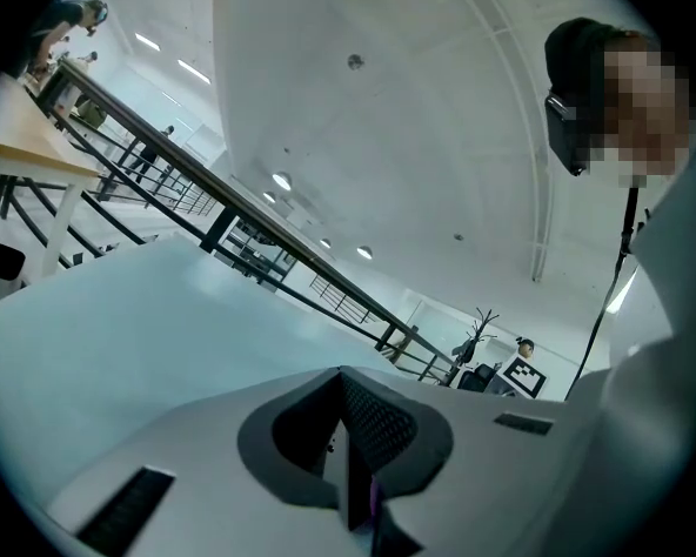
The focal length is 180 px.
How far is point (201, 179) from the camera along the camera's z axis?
1.780ft

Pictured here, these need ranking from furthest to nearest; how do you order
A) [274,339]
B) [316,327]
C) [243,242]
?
[243,242] → [316,327] → [274,339]

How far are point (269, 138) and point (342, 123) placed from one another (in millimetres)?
2064

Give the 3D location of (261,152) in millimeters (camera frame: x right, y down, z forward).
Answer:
(-2317, -3418, 3894)

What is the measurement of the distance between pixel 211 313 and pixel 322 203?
18.798 feet

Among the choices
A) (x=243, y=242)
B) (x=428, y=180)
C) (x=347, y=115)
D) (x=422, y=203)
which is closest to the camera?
(x=347, y=115)

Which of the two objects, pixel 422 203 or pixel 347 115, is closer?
pixel 347 115

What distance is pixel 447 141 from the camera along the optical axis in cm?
202.2

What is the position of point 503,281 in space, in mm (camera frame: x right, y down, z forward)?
(3826, 85, 3588)

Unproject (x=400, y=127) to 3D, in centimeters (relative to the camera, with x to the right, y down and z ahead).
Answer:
(83.4, -236.5, 222.8)

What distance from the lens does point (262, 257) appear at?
7.206 meters

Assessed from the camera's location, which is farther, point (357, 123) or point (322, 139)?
point (322, 139)

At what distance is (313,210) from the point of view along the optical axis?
20.189 feet

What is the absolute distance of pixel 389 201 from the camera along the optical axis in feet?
13.126

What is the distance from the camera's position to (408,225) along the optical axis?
439.4 cm

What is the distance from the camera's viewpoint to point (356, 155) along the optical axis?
3.213m

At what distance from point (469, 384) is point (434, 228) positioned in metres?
3.493

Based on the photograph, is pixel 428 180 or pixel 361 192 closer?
pixel 428 180

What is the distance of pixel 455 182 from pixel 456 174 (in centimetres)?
17.9

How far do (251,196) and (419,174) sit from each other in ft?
19.541

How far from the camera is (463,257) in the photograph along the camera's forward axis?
4.157 metres

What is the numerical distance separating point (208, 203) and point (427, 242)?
7.325 meters

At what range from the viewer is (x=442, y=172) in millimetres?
2555
